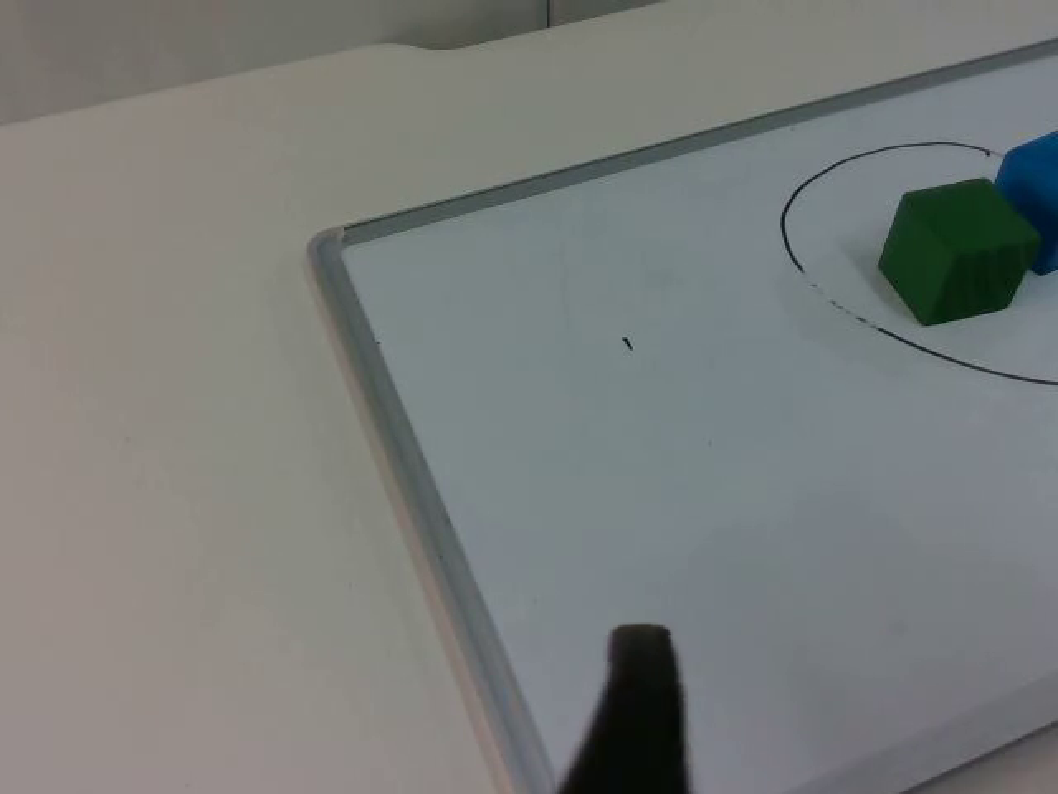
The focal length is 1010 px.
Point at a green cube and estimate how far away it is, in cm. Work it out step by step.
Location: (959, 252)
Edge pixels: (944, 186), (972, 315)
Apparent span = sqrt((972 - 944)^2 + (315 - 186)^2) = 132 px
Actual span ≈ 6.7 cm
Distance from the camera = focal length * actual span / apparent span = 1010 * 6.7 / 132 = 51.3 cm
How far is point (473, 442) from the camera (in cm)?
48.5
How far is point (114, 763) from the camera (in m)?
0.385
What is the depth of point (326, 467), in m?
0.478
